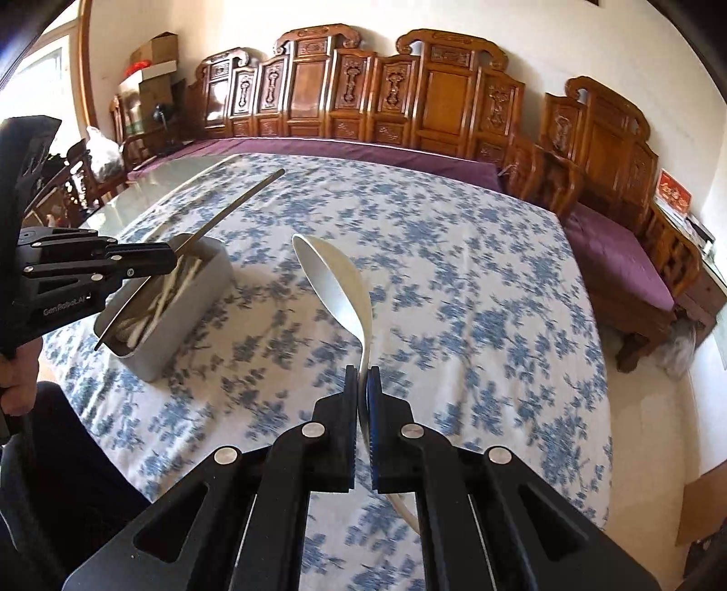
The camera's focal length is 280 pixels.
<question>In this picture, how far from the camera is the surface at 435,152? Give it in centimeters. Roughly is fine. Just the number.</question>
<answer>113</answer>
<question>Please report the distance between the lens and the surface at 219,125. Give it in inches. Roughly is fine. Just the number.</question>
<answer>54</answer>
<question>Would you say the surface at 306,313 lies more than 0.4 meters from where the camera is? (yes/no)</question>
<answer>No.</answer>
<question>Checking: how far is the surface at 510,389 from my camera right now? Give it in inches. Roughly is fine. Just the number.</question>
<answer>11</answer>
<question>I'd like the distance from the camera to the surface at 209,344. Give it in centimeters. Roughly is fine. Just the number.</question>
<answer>30</answer>
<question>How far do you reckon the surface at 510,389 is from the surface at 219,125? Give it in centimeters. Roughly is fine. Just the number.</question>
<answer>202</answer>
